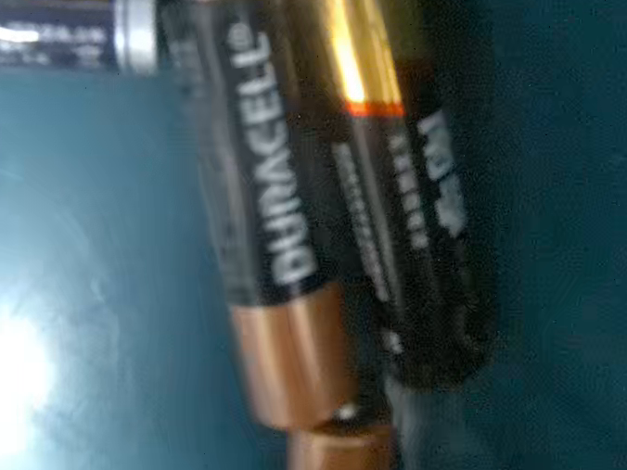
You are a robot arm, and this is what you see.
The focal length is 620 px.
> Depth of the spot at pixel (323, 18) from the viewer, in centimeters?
6.5 cm.
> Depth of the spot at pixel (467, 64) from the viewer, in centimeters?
8.0 cm.
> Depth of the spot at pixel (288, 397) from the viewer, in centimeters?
7.2 cm.
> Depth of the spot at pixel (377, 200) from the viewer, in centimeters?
7.1 cm.
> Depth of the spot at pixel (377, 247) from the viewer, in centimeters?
7.5 cm.
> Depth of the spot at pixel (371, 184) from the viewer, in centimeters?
7.1 cm.
